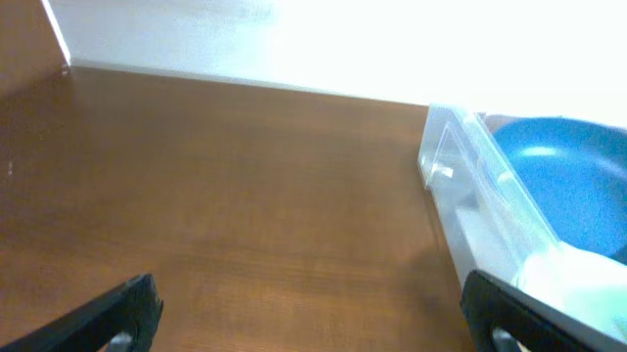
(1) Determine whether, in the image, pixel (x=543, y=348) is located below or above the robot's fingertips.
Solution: Below
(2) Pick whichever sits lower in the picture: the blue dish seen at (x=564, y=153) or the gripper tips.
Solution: The gripper tips
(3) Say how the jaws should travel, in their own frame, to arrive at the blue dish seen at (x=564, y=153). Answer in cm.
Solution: right: 30.6, down: 7.1, forward: 28.9
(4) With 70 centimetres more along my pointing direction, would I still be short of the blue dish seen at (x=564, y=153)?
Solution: No
